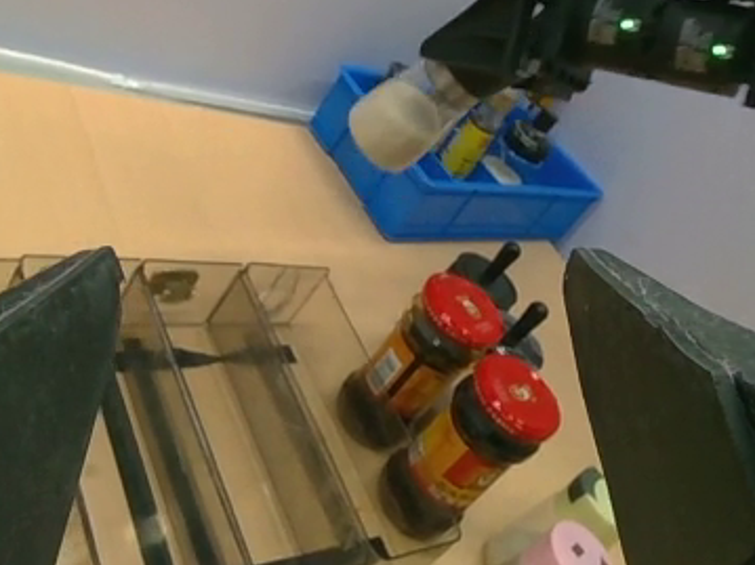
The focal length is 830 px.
<question>Which side should I shove the red lid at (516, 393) from, right or left, so it slides out of the frame across the closer side edge?
1) left 2) right</question>
<answer>1</answer>
<question>To hide the red lid, which half of the photo should you cover, the left or right?
1) left 2) right</question>
<answer>2</answer>
